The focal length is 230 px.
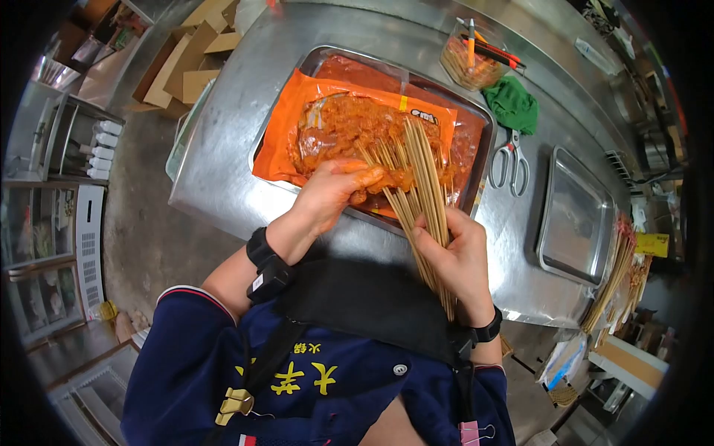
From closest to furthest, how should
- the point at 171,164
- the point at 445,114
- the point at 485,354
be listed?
1. the point at 485,354
2. the point at 445,114
3. the point at 171,164

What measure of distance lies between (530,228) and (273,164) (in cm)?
53.2

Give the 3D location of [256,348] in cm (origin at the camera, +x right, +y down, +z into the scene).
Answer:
(-7.8, 10.9, 16.2)

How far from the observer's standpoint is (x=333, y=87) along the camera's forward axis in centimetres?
35.4

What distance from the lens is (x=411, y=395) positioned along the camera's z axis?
133mm

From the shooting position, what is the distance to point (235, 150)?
39.2cm

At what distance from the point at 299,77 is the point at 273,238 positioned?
296mm

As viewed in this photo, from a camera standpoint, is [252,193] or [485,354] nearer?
[485,354]

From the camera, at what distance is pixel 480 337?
0.765ft

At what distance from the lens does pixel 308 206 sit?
24.8 centimetres

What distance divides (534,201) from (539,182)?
0.165 ft

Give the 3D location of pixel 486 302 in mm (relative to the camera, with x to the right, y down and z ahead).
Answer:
(158, 94, 217)

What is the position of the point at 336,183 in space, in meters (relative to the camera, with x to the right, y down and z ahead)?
(-0.014, -0.041, 0.253)

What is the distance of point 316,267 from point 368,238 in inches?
5.49

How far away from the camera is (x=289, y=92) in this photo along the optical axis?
35.0 centimetres

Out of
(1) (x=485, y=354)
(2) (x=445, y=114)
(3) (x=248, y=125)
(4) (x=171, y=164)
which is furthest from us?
(4) (x=171, y=164)

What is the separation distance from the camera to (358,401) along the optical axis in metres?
0.105

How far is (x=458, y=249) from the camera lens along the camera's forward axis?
21.8cm

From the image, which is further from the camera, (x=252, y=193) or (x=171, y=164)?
(x=171, y=164)

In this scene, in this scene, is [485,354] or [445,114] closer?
[485,354]

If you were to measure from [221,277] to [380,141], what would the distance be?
12.28 inches

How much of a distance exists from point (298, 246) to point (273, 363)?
14.9 cm

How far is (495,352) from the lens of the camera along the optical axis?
252mm
